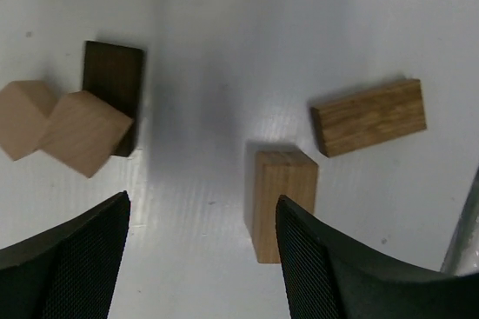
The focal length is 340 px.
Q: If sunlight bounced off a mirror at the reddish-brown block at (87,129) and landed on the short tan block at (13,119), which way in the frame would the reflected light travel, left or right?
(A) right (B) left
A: (B) left
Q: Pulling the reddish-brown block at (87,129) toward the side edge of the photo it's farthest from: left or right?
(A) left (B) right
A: (B) right
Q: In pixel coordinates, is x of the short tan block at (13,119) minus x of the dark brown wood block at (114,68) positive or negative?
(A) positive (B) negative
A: (B) negative
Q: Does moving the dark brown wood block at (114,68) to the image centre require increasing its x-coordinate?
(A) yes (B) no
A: (A) yes
